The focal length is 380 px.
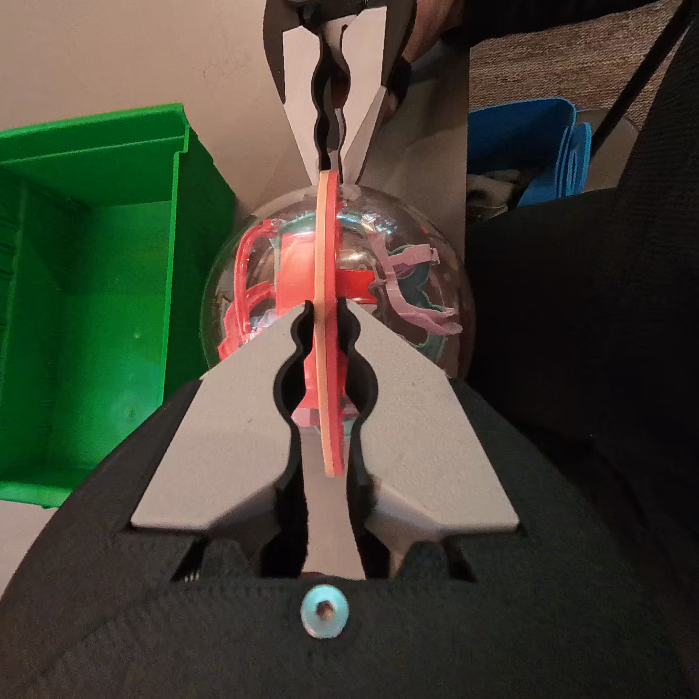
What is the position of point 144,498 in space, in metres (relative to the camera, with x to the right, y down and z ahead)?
(-0.036, 0.026, 0.065)

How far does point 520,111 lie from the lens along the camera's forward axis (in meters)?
0.769

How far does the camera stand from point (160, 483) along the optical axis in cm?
6.8

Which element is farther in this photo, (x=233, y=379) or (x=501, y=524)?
(x=233, y=379)

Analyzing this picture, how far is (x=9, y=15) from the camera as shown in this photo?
43.4cm

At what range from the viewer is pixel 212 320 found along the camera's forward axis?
7.13 inches

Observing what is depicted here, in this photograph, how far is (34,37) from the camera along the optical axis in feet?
1.384

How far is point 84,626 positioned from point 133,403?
1.125 feet

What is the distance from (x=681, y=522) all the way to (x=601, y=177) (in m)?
0.910

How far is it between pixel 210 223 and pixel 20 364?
22.5 cm

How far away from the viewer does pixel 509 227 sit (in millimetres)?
386

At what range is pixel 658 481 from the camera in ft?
0.871

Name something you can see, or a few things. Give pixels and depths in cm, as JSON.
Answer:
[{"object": "maze ball", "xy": [405, 244], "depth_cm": 17.1}, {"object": "pale tabletop", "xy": [117, 36], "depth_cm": 39.8}, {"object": "blue container", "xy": [524, 144], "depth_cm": 85.0}]

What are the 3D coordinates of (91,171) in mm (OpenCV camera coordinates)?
(-225, -154, 317)

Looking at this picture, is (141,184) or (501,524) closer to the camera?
(501,524)

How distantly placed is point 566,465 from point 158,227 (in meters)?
0.442

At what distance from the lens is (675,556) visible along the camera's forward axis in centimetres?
27.3
